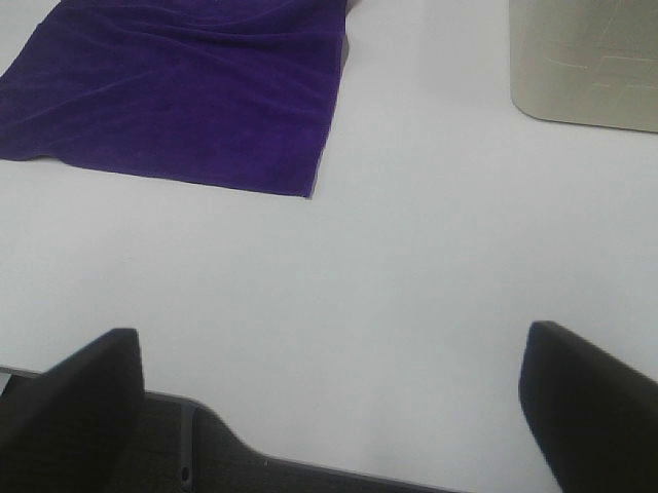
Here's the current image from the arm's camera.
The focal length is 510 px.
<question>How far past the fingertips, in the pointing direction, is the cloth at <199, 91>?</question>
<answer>40.0cm</answer>
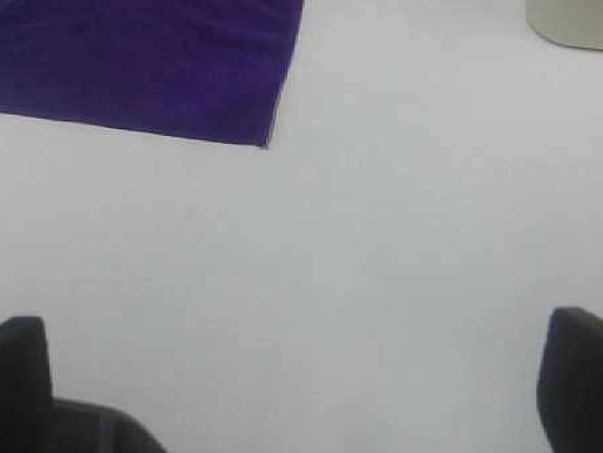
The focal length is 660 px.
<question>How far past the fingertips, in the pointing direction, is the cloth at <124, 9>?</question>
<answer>40.1cm</answer>
